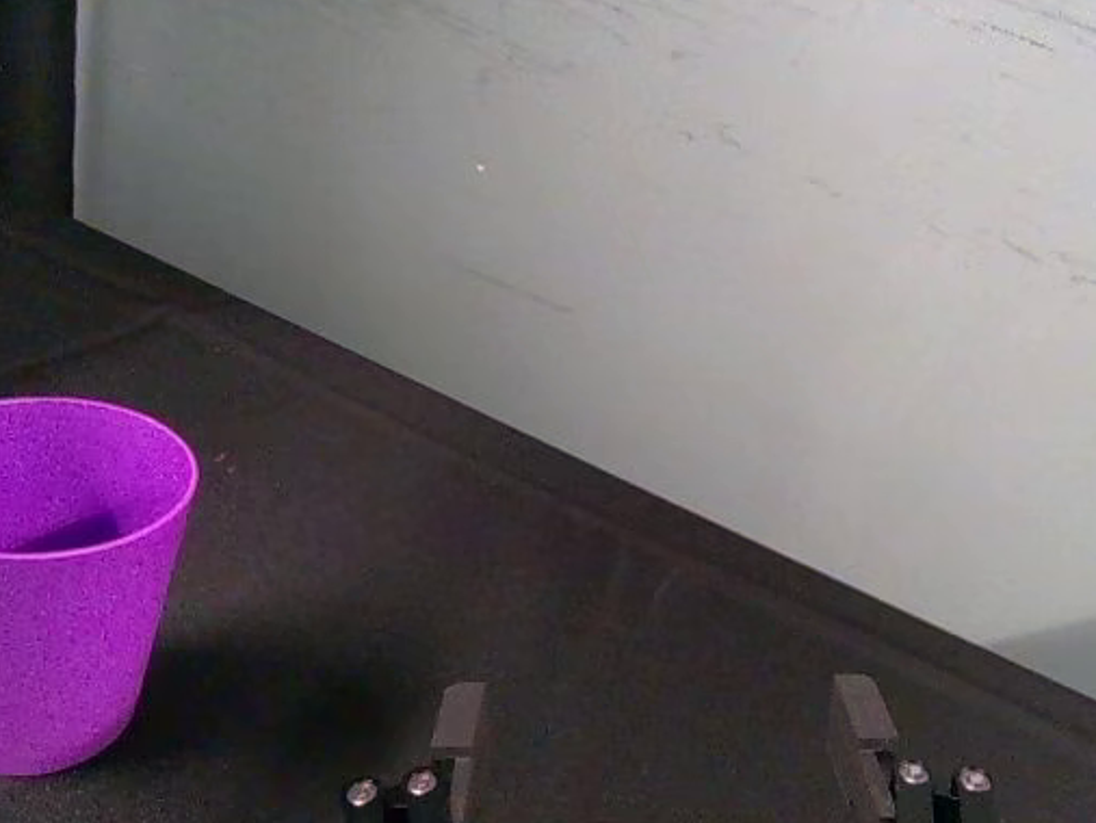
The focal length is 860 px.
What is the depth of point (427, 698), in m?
0.294
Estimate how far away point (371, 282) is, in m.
0.800
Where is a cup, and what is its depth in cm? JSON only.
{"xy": [42, 590], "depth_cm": 19.4}
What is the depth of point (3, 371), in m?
0.361
